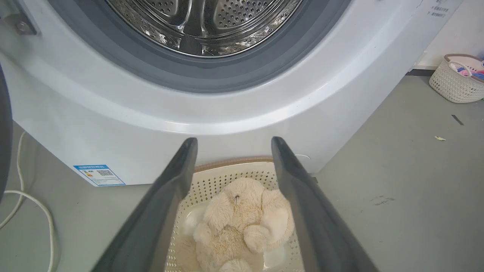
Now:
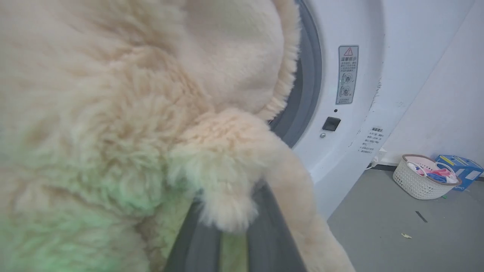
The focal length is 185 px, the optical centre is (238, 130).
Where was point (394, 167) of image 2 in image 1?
[432, 70]
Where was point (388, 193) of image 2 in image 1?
[424, 99]
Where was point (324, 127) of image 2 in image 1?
out of view
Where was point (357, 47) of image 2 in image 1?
out of view
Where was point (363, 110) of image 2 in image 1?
out of view
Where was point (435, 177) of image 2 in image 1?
[481, 76]
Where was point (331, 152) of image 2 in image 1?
[390, 21]
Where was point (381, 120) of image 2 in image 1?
out of view
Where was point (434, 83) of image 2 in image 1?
out of view
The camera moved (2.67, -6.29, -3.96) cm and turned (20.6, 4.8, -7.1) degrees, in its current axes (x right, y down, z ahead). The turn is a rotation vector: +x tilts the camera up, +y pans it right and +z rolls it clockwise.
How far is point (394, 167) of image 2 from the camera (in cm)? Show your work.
In image 1: (432, 70)
Lens distortion: too large to triangulate
Estimated depth ≈ 112.0 cm
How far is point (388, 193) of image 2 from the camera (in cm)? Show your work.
In image 1: (424, 99)
Lens distortion: too large to triangulate
Estimated depth ≈ 93.8 cm
